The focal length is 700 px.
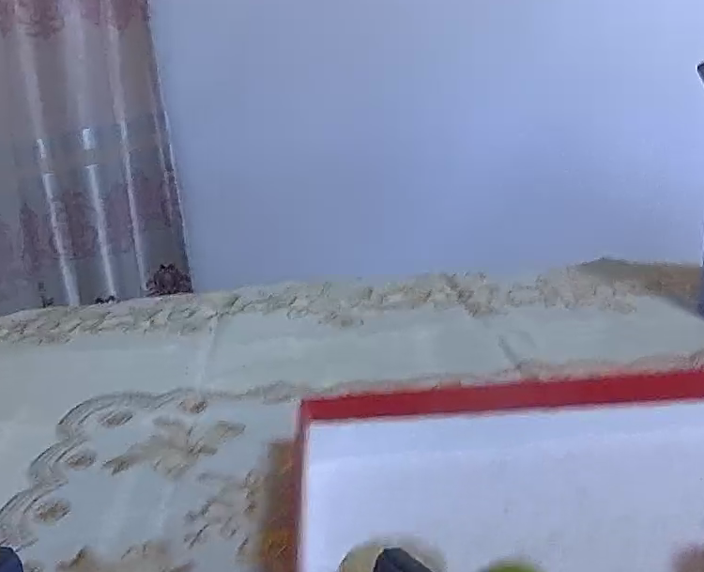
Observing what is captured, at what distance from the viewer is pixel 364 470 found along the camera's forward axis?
0.328 meters

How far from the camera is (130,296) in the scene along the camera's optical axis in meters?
1.304

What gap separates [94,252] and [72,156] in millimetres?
180

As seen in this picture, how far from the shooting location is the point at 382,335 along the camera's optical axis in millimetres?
515

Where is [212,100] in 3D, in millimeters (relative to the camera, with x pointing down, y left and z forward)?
(-350, 246, 1257)

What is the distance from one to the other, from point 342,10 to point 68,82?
0.489 meters

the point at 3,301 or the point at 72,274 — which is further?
the point at 72,274

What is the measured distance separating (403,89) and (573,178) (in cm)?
31.3

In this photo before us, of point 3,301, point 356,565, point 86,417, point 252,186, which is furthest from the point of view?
point 252,186

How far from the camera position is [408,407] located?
0.340 metres

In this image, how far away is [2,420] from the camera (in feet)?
1.308

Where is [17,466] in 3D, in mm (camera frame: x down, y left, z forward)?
(97, 181, 342)

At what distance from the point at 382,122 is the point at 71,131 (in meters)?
0.537

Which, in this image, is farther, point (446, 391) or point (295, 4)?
point (295, 4)

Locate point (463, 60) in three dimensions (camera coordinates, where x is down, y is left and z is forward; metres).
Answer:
(-0.368, -0.192, 1.101)

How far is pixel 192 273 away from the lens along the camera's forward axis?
137.2 centimetres

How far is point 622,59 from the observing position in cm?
101.2

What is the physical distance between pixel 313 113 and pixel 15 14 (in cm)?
53.5

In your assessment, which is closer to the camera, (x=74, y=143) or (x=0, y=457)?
(x=0, y=457)

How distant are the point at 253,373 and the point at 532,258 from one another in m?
0.797

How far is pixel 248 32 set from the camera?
1.199 m

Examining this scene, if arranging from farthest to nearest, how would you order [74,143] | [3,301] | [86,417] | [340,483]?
[74,143], [3,301], [86,417], [340,483]

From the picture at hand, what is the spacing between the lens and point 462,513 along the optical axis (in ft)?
0.954
